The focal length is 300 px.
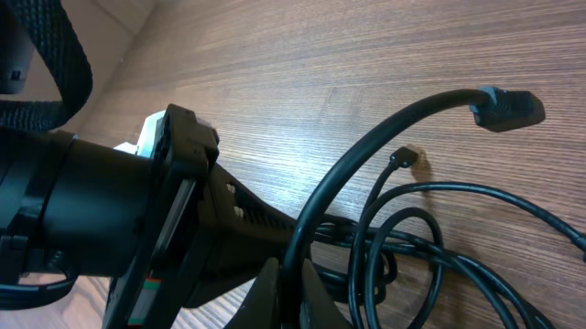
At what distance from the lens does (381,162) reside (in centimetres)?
25.0

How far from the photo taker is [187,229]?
0.401ft

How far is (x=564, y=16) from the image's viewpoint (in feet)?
0.726

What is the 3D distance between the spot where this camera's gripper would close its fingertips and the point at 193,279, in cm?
5.4

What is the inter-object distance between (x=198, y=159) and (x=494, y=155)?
0.666ft

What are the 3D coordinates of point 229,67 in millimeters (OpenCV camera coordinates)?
(-90, -144, 441)

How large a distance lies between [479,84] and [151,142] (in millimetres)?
246

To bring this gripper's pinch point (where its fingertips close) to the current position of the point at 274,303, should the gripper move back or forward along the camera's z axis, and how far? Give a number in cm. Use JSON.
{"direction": "back", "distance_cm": 2.9}

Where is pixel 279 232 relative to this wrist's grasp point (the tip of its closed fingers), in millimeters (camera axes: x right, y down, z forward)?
(-5, 3, 70)

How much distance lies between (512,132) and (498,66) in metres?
0.061

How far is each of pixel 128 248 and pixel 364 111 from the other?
0.746 ft

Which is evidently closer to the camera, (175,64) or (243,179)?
(243,179)

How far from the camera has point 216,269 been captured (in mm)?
137

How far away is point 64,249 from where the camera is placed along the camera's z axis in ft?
0.356

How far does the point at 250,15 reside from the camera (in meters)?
0.473

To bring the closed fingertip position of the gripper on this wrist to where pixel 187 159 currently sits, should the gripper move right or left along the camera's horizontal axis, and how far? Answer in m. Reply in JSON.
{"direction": "left", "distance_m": 0.036}

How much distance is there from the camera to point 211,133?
0.469 feet

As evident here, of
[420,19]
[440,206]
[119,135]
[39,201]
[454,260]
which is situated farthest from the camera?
[119,135]

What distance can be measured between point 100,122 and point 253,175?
1.565 ft

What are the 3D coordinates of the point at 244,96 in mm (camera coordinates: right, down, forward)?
(-60, -89, 391)

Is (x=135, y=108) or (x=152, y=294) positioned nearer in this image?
(x=152, y=294)

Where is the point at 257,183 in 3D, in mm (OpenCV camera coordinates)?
(-34, 20, 314)

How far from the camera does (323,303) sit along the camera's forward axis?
63 millimetres

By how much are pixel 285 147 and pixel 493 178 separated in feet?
0.609

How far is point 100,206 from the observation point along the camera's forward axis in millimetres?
111

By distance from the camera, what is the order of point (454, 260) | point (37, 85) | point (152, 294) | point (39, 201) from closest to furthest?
point (39, 201), point (152, 294), point (454, 260), point (37, 85)

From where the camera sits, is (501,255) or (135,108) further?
(135,108)
